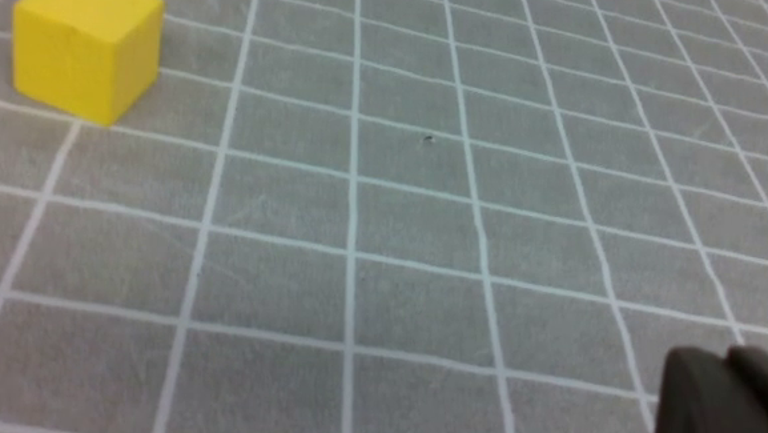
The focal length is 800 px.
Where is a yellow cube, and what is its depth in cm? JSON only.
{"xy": [87, 28], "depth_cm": 26.2}
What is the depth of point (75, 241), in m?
0.243
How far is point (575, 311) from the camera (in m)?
0.285
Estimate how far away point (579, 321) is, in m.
0.281
